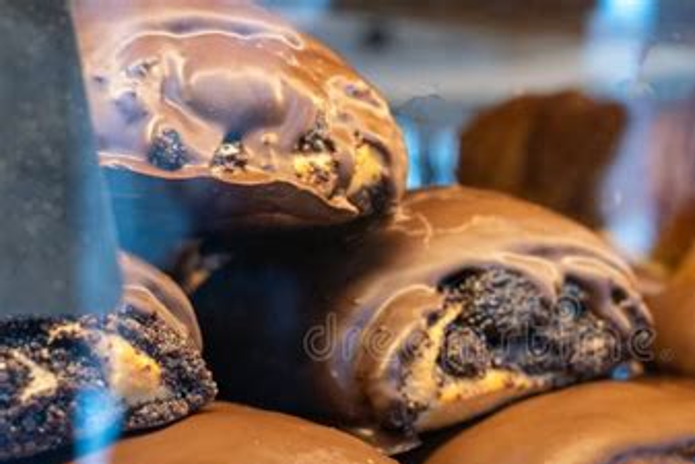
Prompt: Estimate how far from the lens the chocolate covered pastry roll at (423,316) is.
Response: 0.437 m

